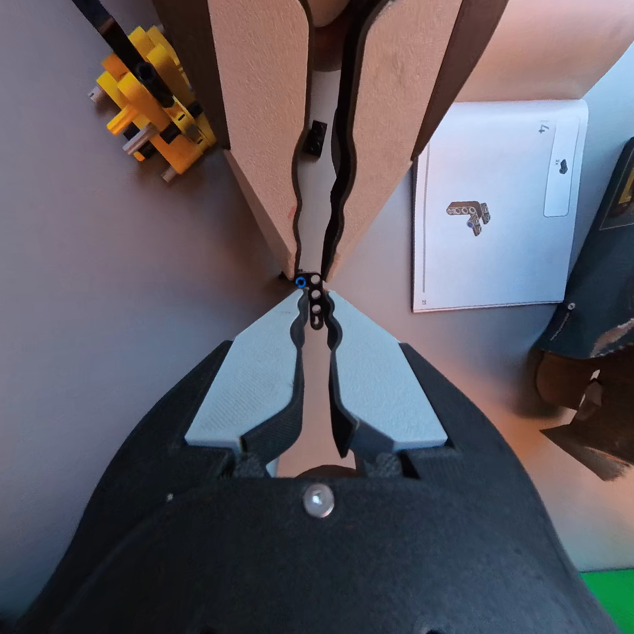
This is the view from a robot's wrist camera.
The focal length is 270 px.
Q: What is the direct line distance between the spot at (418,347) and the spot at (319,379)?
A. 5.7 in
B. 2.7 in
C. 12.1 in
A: B.
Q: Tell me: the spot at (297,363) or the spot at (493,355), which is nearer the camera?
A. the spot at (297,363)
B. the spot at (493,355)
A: A.
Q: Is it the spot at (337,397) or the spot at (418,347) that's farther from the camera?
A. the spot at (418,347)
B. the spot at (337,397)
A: A.
